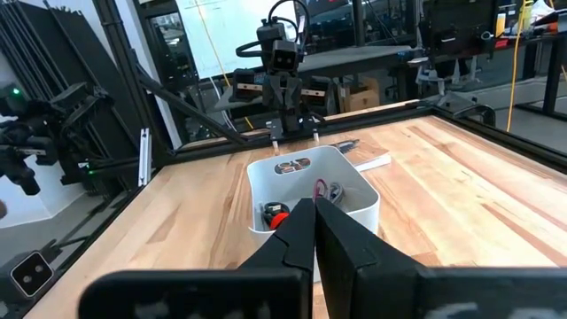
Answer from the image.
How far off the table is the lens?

24.8 cm.

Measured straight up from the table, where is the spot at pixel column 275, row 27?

26.7 cm.

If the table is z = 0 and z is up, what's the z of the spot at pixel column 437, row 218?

0.0 cm.

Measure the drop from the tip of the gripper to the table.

18.7 cm.

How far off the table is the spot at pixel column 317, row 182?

3.0 cm.

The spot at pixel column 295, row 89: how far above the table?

15.5 cm.

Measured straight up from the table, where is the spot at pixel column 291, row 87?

15.8 cm.

